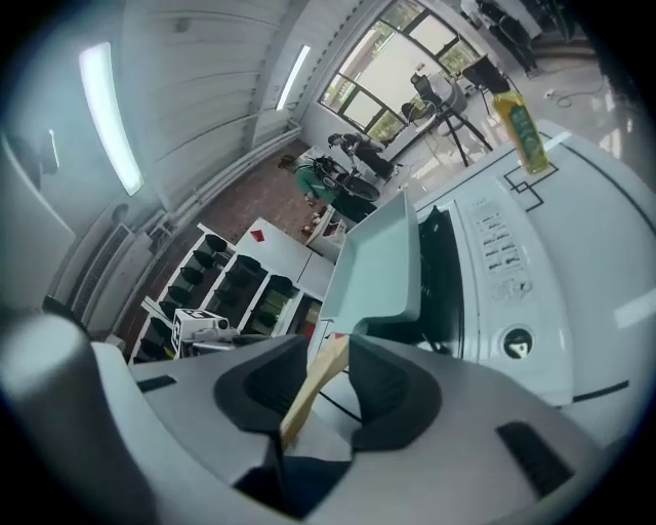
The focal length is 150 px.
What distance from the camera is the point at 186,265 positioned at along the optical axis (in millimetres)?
1231

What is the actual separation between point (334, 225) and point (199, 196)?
208.7cm

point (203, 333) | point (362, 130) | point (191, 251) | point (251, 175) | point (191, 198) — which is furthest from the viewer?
point (362, 130)

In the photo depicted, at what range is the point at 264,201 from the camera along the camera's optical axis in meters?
2.616

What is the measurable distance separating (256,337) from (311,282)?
1.700 metres

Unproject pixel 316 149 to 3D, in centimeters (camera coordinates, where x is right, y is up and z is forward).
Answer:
(-30.4, 277.2, 336.8)

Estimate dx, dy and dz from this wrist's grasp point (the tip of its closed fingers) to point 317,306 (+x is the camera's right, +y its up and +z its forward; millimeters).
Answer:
(-142, -553, 1908)

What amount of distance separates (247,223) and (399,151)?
12.033ft

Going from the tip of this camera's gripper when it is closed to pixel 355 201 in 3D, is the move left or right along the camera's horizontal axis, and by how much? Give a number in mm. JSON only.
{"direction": "right", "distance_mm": 331}

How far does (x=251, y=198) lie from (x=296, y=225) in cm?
95.4

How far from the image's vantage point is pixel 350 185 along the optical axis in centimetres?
172.3

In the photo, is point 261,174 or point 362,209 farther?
point 261,174

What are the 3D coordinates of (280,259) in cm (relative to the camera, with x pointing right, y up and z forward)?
(-57.4, 0.8, 180.6)

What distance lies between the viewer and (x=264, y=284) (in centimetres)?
158.7

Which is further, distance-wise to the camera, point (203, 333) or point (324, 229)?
point (324, 229)

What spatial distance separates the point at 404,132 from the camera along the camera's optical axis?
2687 mm

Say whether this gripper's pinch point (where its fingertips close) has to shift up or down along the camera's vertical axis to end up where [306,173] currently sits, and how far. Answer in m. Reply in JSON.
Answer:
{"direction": "up", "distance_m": 1.024}

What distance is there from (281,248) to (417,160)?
2713 millimetres

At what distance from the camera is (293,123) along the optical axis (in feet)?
10.270

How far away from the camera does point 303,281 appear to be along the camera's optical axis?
187.0 centimetres

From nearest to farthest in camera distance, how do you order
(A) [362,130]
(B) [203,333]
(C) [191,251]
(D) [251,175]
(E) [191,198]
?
(B) [203,333] → (C) [191,251] → (E) [191,198] → (D) [251,175] → (A) [362,130]

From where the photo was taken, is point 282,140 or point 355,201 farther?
point 282,140

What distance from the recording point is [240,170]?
2344 mm

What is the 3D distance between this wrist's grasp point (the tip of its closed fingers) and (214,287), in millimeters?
1657

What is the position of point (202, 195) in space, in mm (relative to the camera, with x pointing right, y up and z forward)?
(-1825, 947, 1786)

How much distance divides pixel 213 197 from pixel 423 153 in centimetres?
360.3

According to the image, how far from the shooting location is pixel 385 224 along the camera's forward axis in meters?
0.256
